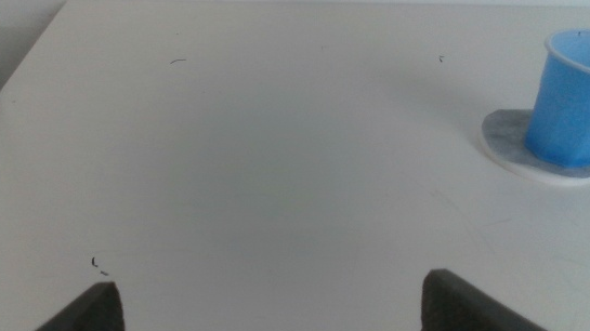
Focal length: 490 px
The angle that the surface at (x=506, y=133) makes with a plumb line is 88 degrees.
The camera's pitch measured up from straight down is 53 degrees.
